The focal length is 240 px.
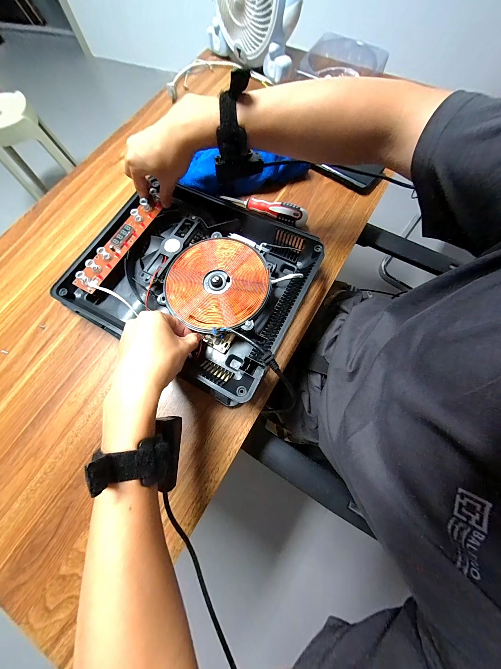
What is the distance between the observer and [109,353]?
1.254 feet

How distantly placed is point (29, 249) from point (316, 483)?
0.670 m

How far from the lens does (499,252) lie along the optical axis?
0.787ft

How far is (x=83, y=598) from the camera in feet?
0.512

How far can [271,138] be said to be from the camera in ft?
0.953

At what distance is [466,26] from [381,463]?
3.102ft

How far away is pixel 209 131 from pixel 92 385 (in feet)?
1.271

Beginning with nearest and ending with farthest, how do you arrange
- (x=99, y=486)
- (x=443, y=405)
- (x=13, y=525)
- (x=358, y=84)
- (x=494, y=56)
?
1. (x=99, y=486)
2. (x=443, y=405)
3. (x=358, y=84)
4. (x=13, y=525)
5. (x=494, y=56)

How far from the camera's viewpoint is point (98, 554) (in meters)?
0.161

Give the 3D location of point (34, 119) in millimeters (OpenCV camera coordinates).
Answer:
(-1155, -1147, 1265)

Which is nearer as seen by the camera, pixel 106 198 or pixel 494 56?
pixel 106 198

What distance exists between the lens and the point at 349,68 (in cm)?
59.7

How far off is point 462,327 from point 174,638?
0.355m

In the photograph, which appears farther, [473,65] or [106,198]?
[473,65]

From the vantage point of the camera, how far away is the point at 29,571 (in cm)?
29.2

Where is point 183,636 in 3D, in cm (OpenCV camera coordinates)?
(-4.8, 21.7, 17.0)

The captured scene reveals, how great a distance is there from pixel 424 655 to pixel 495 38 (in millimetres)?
1147

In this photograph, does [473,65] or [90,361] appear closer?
[90,361]

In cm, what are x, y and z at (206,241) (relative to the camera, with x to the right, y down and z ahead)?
(-6.9, -14.7, 37.7)

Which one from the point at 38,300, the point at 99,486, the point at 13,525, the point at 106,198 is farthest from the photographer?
the point at 106,198

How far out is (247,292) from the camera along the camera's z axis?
1.133 ft

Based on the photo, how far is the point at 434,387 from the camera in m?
0.245

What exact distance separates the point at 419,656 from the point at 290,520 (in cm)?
79.3
